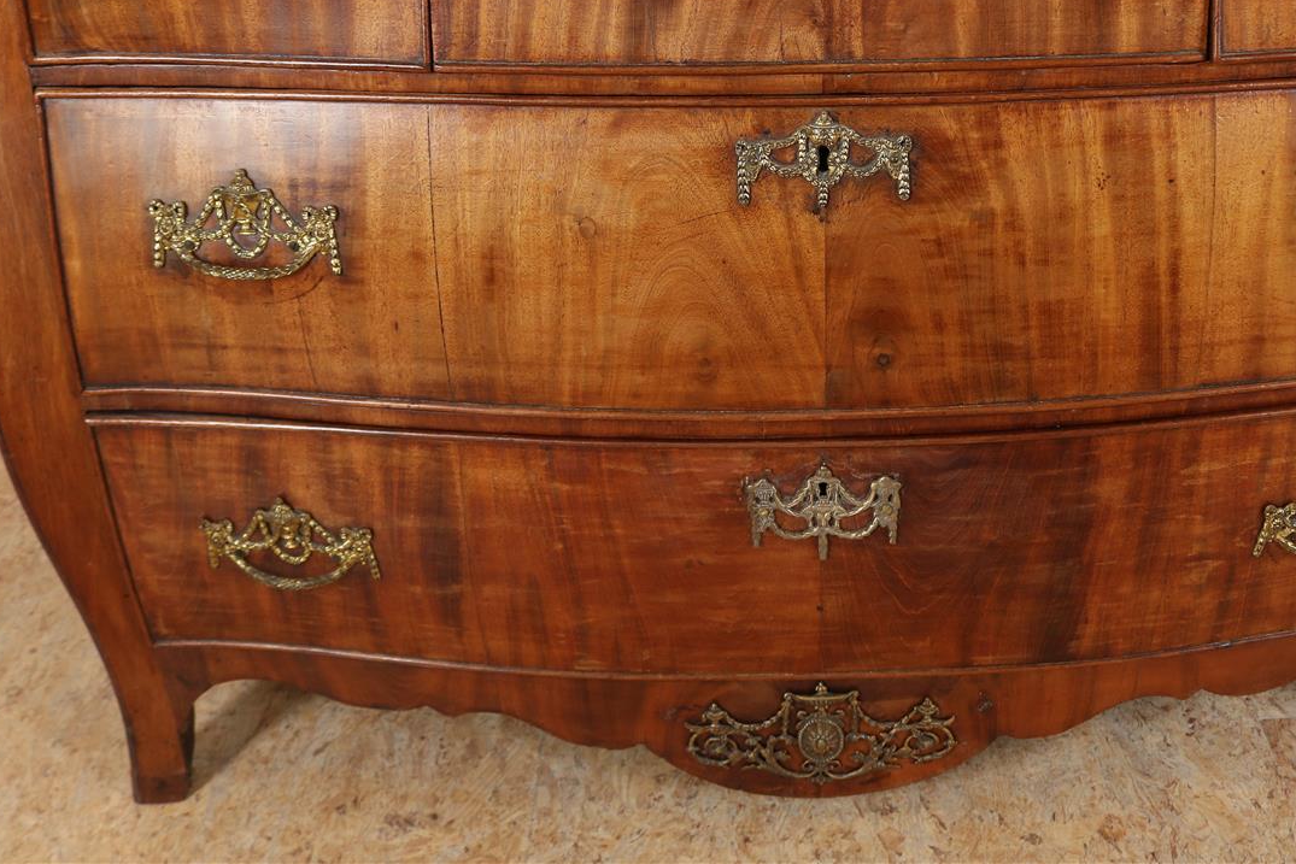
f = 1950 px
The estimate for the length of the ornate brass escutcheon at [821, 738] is 0.6 ft.
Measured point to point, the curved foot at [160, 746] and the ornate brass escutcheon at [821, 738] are 1.6 ft apart.
